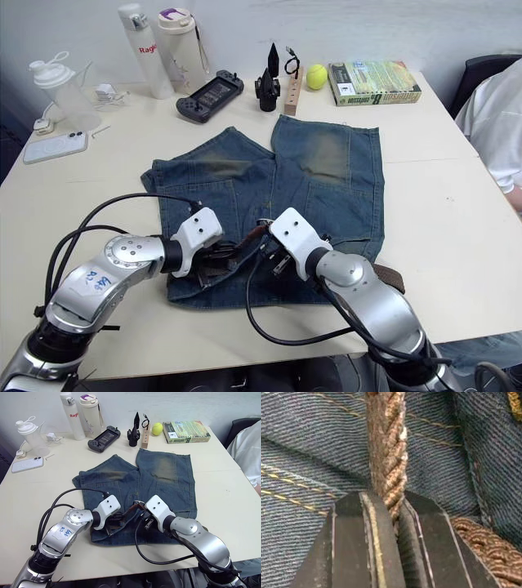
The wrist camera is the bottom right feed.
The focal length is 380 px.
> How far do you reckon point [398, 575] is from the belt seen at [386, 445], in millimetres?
29 millimetres
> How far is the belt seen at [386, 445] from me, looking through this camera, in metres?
0.08 metres
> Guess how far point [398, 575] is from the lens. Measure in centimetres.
6 centimetres
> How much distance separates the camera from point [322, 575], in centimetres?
6 centimetres
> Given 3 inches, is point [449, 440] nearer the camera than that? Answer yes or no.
no
